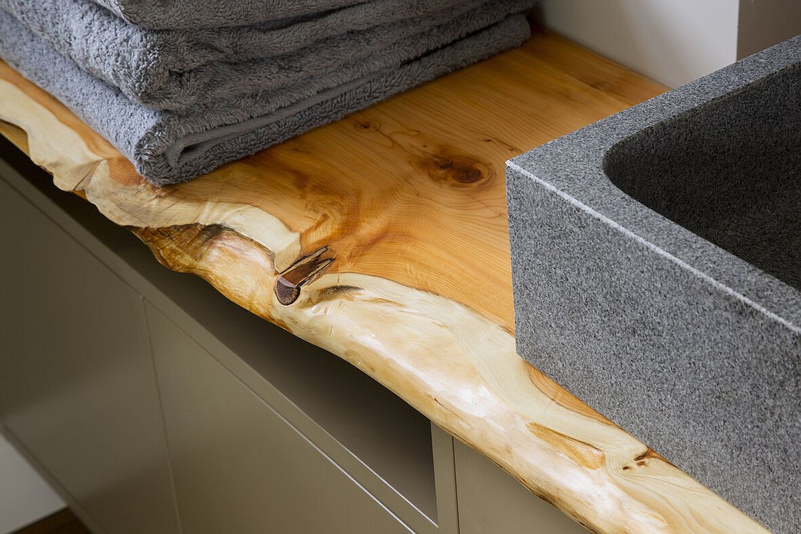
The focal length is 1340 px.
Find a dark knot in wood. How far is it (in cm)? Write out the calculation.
Pixel: (300, 274)
Endpoints: (276, 297), (328, 249)
Apparent size = sqrt((328 - 276)^2 + (297 - 249)^2) = 71 px
Physical size ≈ 6.0 cm
Depth = focal length * physical size / apparent size = 1340 * 6.0 / 71 = 113.2 cm
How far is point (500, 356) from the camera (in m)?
1.049
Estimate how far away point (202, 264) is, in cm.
120.6
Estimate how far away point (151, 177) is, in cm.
126.3
